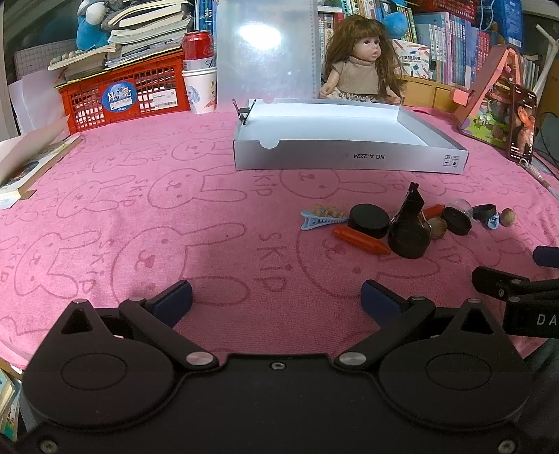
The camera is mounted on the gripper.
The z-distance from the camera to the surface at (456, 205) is 0.224 m.
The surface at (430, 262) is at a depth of 0.172 m.
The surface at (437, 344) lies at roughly 0.057 m from the camera.
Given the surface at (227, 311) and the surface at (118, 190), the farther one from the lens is the surface at (118, 190).
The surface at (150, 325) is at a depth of 0.072 m.
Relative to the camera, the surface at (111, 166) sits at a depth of 0.312 m.
